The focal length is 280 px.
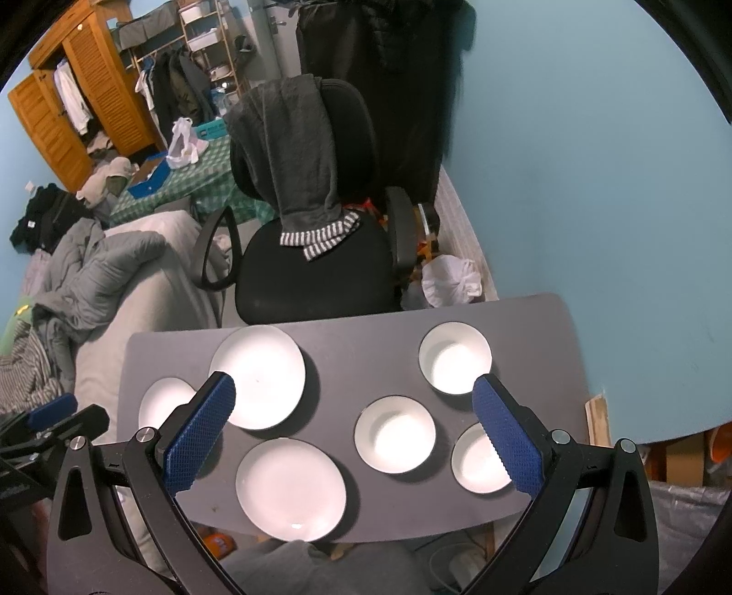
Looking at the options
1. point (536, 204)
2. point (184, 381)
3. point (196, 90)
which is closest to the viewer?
point (184, 381)

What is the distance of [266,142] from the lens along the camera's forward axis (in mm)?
675

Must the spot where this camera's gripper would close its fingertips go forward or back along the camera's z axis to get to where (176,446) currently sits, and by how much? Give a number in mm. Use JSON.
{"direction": "back", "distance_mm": 66}

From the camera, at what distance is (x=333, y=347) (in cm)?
46.0

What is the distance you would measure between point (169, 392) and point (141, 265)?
75.0cm

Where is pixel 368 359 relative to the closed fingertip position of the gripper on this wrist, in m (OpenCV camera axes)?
(0.019, 0.063, 0.318)

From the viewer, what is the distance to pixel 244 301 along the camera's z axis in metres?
0.774

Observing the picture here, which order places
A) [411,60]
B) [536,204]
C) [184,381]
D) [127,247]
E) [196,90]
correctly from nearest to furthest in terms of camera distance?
[184,381] < [536,204] < [411,60] < [127,247] < [196,90]

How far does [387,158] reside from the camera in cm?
101.7

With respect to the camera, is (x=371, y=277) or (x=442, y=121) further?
(x=442, y=121)

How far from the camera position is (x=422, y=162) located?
1.045 metres

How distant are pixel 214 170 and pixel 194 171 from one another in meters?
0.154

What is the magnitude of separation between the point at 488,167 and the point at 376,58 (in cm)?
48.6

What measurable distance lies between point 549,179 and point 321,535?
73.4cm

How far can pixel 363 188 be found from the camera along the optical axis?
31.74 inches

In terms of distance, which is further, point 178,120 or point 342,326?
point 178,120

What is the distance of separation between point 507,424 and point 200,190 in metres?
1.675

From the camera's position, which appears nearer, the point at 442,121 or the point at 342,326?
the point at 342,326

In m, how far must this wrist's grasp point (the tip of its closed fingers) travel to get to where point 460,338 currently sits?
0.333

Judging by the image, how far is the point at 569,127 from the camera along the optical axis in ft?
1.045

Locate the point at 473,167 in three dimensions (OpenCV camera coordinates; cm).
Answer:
(37.4, -41.2, 77.5)

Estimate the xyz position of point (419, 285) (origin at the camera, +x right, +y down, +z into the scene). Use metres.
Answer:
(0.218, -0.040, 0.951)

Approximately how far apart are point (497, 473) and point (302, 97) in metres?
0.903

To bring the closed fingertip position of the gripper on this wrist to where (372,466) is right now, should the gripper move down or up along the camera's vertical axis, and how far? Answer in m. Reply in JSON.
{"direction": "down", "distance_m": 0.186}

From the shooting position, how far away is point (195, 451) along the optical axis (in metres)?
0.071

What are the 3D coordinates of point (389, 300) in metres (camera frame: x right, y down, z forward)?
(0.092, 0.007, 0.760)

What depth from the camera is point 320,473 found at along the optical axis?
1.168 feet
